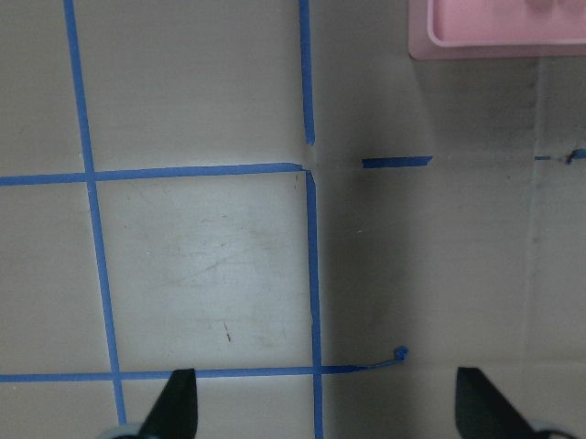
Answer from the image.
Operator: What is the distance between the spot at pixel [360, 351] and the spot at pixel [491, 257], measured point to point, in millimeters?
Robot: 182
Operator: Pick the farther one: the spot at pixel [402, 35] or the spot at pixel [360, 351].
Robot: spot at pixel [360, 351]
Operator: How far does the camera sit from the spot at pixel [330, 319], in millimeters?
Robot: 489
Operator: What's the z-distance of the spot at pixel [491, 257] from the camera, in millimeters?
Robot: 471
Operator: What's the distance to the spot at pixel [333, 375] from the camera position, in millimeters?
Robot: 502
Operator: Work out how far the spot at pixel [52, 54] is from the camera's viewpoint. Answer in millimeters.
Robot: 439
Operator: From this vantage point, how far off is the spot at pixel [354, 84], in millimeters?
Robot: 439
